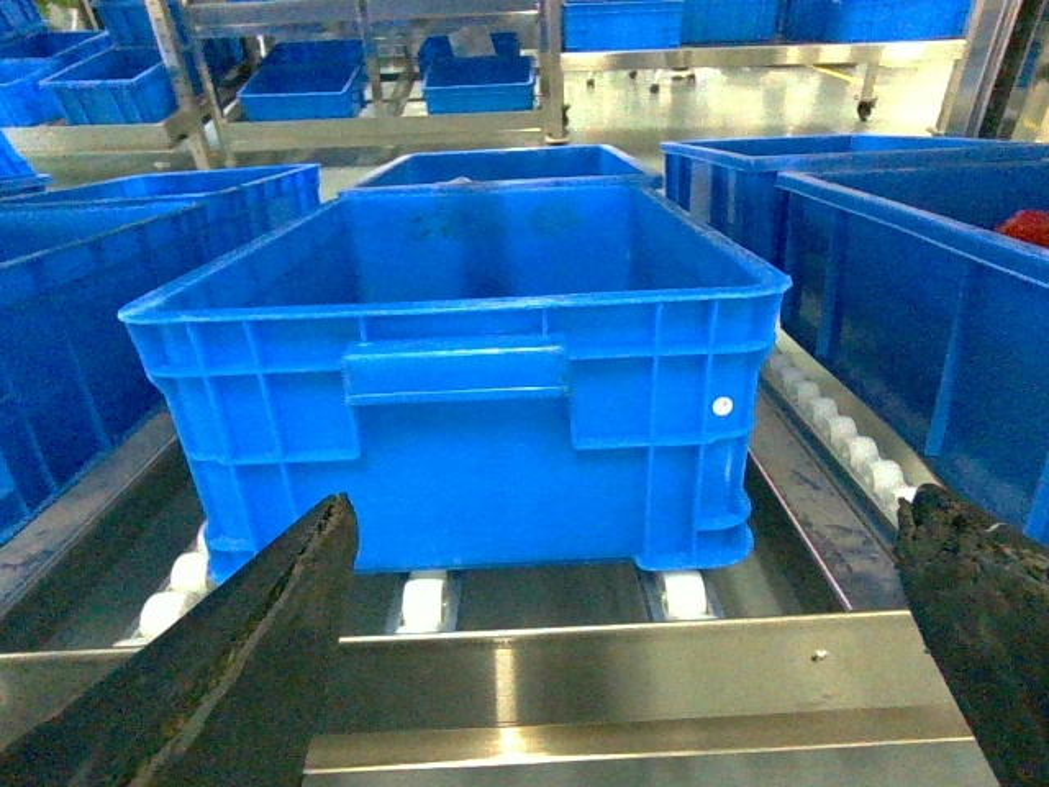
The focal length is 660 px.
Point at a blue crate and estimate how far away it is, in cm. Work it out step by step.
Pixel: (518, 369)
Edge pixels: (159, 386), (758, 371)
Size in the image = sqrt((758 - 159)^2 + (386 - 371)^2) = 599 px
Actual size: about 28.9 cm
Distance from the camera = focal length * actual size / size in the image = 660 * 28.9 / 599 = 31.8 cm
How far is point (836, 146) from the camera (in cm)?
107.0
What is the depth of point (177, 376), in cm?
30.5
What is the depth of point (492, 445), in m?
0.323
